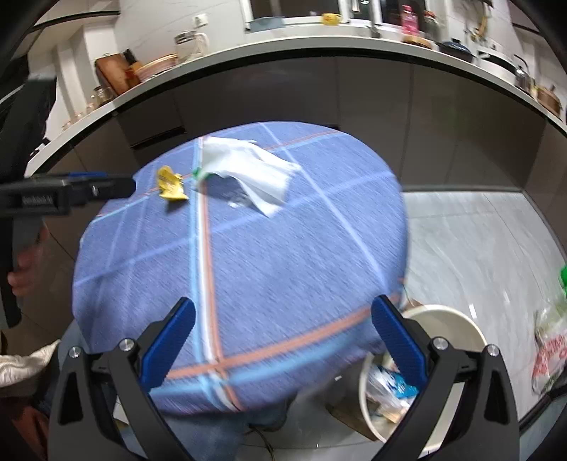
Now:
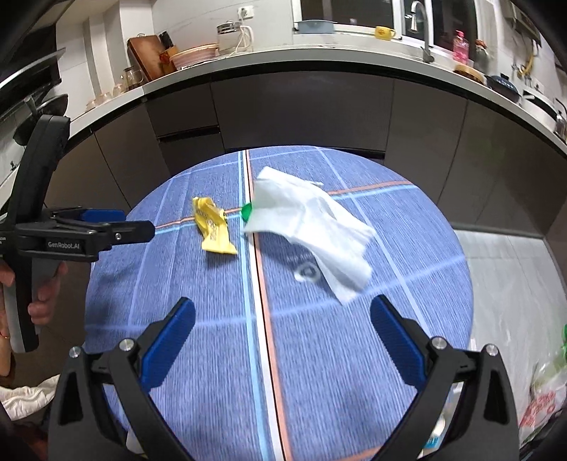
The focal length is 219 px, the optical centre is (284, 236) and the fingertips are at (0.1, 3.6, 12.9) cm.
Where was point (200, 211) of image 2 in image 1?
[161, 176]
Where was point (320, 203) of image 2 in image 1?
[250, 152]
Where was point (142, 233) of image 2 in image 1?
[120, 189]
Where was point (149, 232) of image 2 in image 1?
[127, 189]
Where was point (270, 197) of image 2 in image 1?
[211, 154]
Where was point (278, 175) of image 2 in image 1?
[217, 139]
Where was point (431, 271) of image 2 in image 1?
[352, 184]
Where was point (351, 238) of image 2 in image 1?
[275, 171]
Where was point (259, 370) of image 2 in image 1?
[198, 273]
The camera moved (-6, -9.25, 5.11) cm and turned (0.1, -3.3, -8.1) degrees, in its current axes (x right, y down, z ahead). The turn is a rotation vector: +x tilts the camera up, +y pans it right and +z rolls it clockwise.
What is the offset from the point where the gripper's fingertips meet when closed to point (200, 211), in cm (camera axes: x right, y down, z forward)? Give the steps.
Match in image 1: (161, 176)
Lens distortion: too large to triangulate
Depth by eye ≈ 27.1 cm
Right of the camera ≈ -11.0 cm
Down from the camera ≈ -3.2 cm
From the fingertips = (right, down, depth) - fingertips = (-11.0, -3.2, 27.1) - (0.1, 3.6, 12.9) = (-11.1, -6.8, 14.2) cm
Between the fingers? no
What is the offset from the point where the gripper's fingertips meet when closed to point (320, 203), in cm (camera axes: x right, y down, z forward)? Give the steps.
Match in image 1: (250, 152)
Lens distortion: too large to triangulate
Depth by eye ≈ 25.7 cm
Right of the camera ≈ 4.4 cm
Down from the camera ≈ -3.9 cm
From the fingertips = (right, down, depth) - fingertips = (4.4, -3.9, 25.7) - (0.1, 3.6, 12.9) = (4.3, -7.5, 12.8) cm
Between the fingers? no
